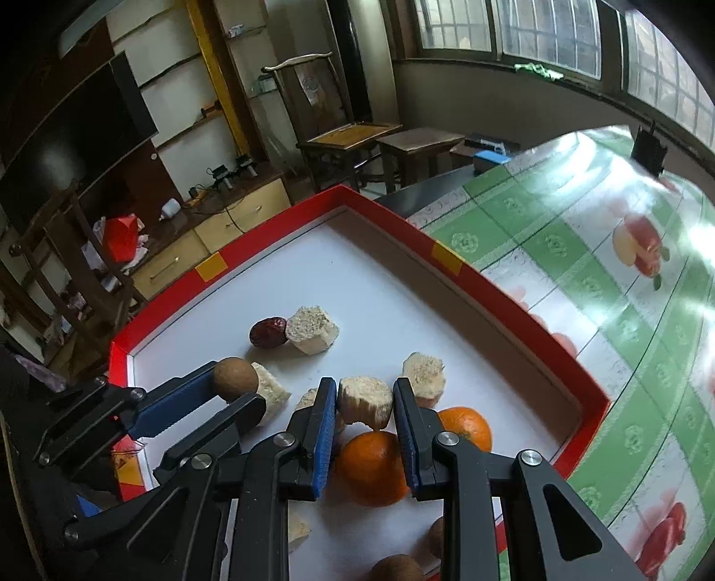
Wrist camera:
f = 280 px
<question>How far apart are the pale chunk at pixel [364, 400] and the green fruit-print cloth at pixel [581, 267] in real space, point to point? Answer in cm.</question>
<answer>20.7 centimeters</answer>
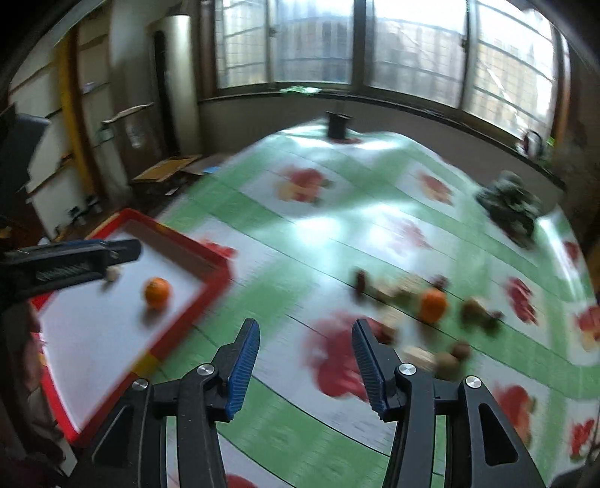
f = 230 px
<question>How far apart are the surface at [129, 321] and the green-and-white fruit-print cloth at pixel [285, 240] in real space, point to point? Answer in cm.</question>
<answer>22.0 centimeters</answer>
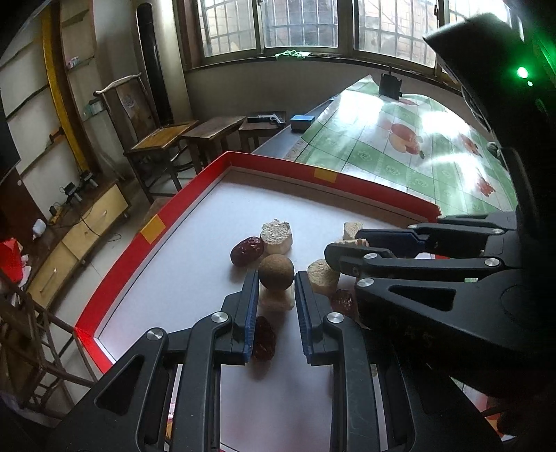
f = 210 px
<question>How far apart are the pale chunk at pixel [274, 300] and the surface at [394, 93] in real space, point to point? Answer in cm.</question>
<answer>56.0 centimeters</answer>
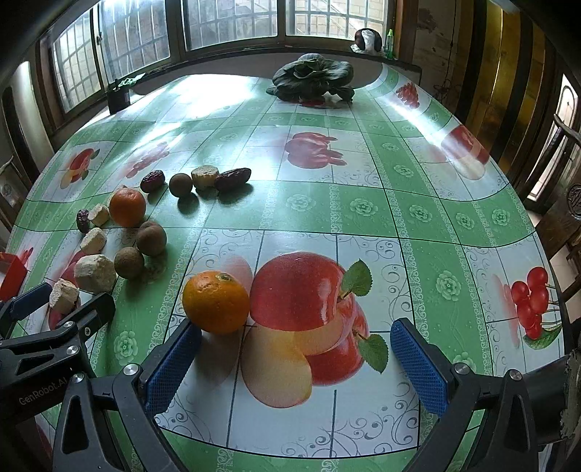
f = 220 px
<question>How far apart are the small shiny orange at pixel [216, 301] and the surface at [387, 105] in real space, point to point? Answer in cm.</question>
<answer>44.6 centimeters</answer>
